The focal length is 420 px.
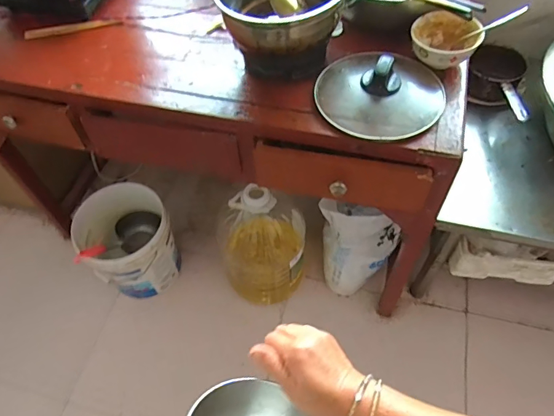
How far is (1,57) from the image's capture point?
0.965 m

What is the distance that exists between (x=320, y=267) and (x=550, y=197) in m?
0.720

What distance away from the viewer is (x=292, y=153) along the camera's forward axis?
0.851m

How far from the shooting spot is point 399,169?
2.627ft

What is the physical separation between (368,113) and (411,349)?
0.978m

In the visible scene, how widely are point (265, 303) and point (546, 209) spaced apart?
921 millimetres

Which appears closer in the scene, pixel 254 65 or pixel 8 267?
pixel 254 65

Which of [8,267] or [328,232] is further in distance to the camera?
[8,267]

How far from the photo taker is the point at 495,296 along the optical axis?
145.9cm

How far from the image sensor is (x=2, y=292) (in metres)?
1.621

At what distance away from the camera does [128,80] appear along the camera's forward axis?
0.882 meters

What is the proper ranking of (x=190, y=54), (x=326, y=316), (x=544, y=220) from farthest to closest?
(x=326, y=316) > (x=544, y=220) > (x=190, y=54)

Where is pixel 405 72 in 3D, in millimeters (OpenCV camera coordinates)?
(256, -269, 846)

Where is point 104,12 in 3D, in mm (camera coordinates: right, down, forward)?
(-433, -489, 1034)

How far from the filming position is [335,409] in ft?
1.385

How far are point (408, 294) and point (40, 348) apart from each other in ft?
4.799

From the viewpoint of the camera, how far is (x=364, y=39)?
0.939m

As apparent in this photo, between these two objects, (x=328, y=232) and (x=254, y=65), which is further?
(x=328, y=232)

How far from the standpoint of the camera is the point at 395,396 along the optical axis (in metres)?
0.437

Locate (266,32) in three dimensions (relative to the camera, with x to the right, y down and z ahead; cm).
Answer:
(-1.9, -31.0, 74.3)

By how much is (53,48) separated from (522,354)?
1.643m

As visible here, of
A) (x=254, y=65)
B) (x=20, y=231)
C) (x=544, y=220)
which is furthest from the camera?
(x=20, y=231)

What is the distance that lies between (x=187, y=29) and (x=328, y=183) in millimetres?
491
